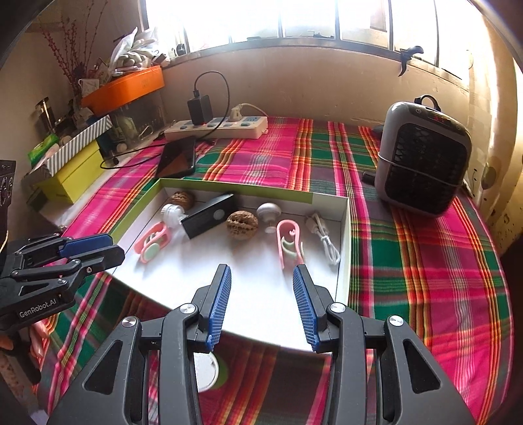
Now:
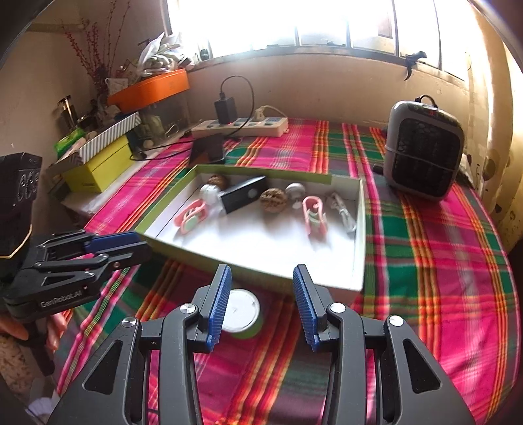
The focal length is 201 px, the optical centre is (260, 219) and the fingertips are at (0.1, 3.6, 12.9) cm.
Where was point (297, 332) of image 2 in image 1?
[267, 382]
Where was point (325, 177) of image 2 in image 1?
[305, 194]
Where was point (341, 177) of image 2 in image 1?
[324, 194]
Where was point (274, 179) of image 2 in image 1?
[245, 196]
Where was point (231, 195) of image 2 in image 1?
[193, 218]
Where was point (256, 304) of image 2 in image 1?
[216, 365]
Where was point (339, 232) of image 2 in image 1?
[320, 264]
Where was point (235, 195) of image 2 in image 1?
[198, 217]
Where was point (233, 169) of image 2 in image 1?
[199, 184]
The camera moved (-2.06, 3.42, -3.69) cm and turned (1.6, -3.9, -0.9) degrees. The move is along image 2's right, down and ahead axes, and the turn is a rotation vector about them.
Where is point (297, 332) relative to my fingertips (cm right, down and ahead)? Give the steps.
Match in image 1: (267, 382)
Lens distortion: too large to triangulate
Estimated depth ~ 14.6 cm
Right of the camera ~ 3.1 cm
Down from the camera ~ 9.3 cm
Offset = (right, down, depth) - fingertips = (3.1, 9.3, 14.6) - (0.1, 3.6, 12.9) = (3.0, 5.7, 1.7) cm
Is that point where the fingertips would close? no
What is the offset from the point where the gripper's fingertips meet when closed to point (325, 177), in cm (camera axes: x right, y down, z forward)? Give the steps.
Match in image 1: (305, 194)
Lens distortion: too large to triangulate
Estimated depth ~ 23.8 cm
Right of the camera ~ 8.1 cm
Down from the camera ~ -5.3 cm
Offset = (right, down, depth) - fingertips = (8.1, -5.3, 23.8) - (0.1, 3.6, 12.9) = (8.0, -8.9, 10.9) cm
Is that point where the fingertips would close? no
